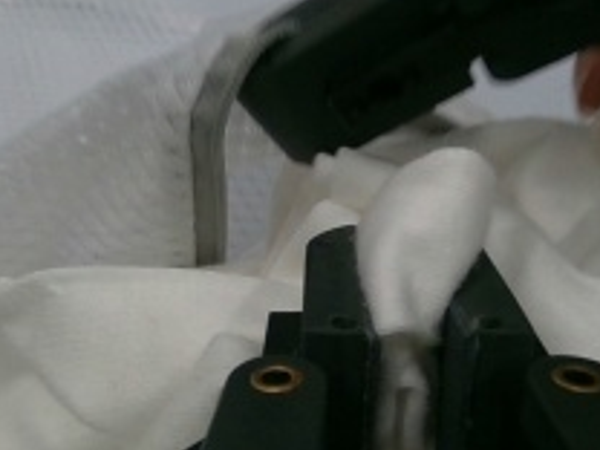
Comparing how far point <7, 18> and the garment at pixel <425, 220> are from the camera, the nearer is the garment at pixel <425, 220>.
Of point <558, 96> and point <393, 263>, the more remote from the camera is point <558, 96>.
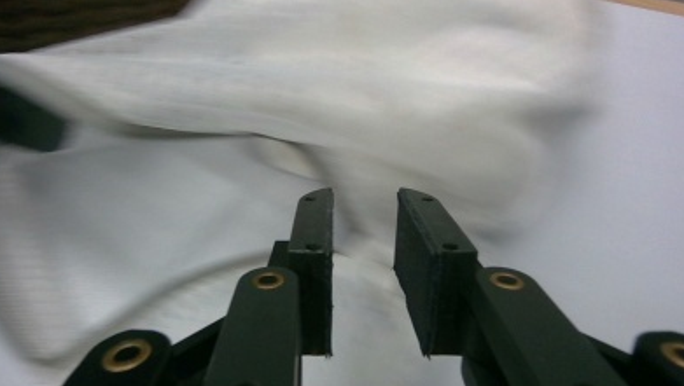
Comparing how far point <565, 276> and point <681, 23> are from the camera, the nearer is point <565, 276>.
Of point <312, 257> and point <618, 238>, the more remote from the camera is point <618, 238>.
